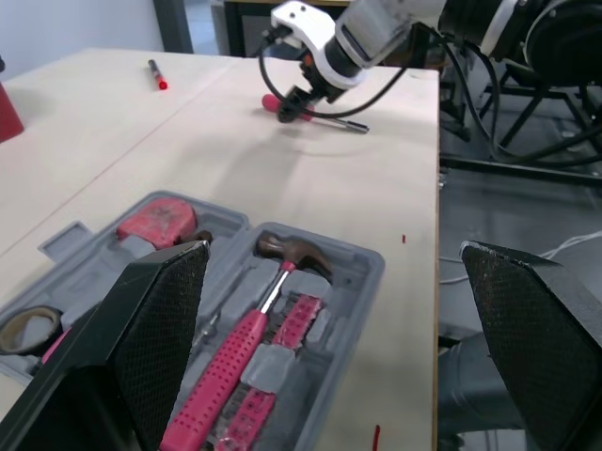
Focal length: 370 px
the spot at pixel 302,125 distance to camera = 20.6 inches
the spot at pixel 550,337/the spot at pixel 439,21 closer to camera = The spot at pixel 550,337
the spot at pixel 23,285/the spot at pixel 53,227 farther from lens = The spot at pixel 53,227
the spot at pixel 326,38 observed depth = 16.0 inches
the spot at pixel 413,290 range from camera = 12.1 inches
